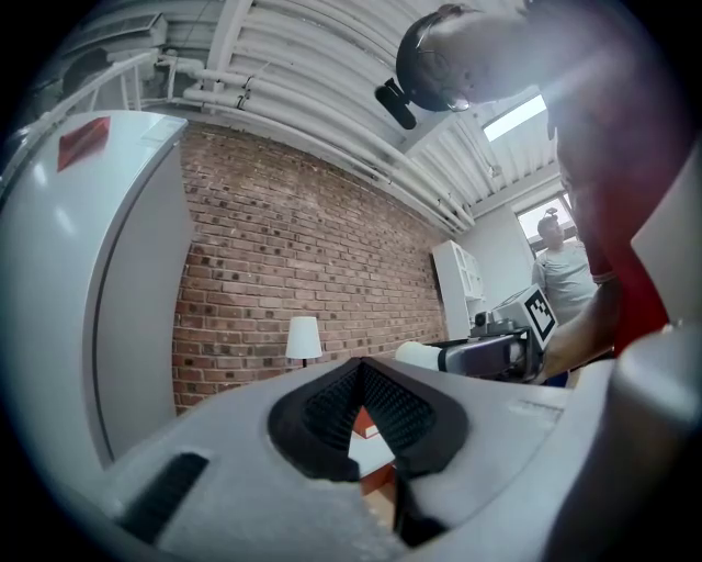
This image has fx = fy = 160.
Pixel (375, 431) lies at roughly 36.8 centimeters from the camera.
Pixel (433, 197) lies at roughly 190.2 centimeters from the camera.
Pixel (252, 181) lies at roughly 89.8 centimeters from the camera.
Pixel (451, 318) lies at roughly 158.4 centimeters from the camera.
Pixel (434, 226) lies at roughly 233.6 centimeters from the camera.
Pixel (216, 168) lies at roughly 76.5 centimeters from the camera.
